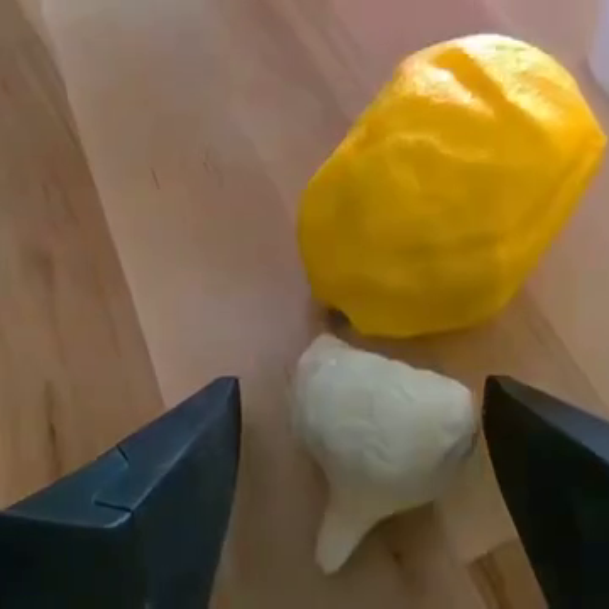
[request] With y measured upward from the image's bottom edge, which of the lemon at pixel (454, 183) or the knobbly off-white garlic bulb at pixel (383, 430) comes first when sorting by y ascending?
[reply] The knobbly off-white garlic bulb.
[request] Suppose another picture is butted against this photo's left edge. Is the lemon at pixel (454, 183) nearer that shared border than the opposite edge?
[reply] No.
